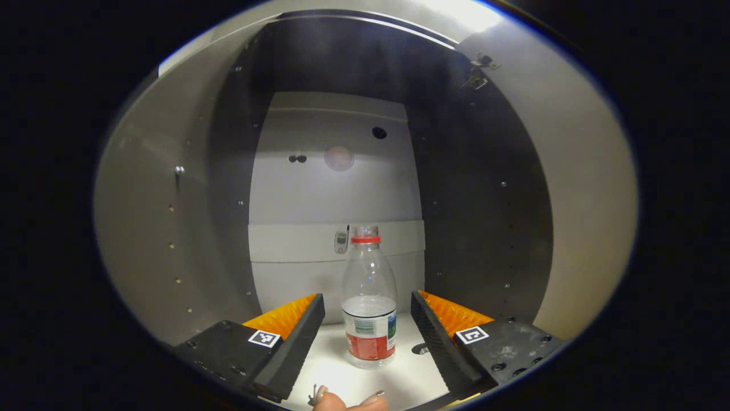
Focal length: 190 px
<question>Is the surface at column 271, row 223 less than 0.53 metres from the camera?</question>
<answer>yes</answer>
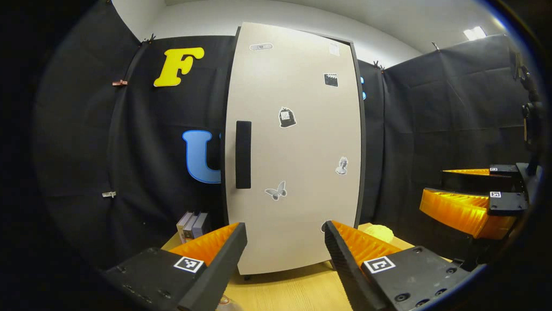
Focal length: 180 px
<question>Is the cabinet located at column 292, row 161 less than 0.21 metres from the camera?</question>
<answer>no</answer>
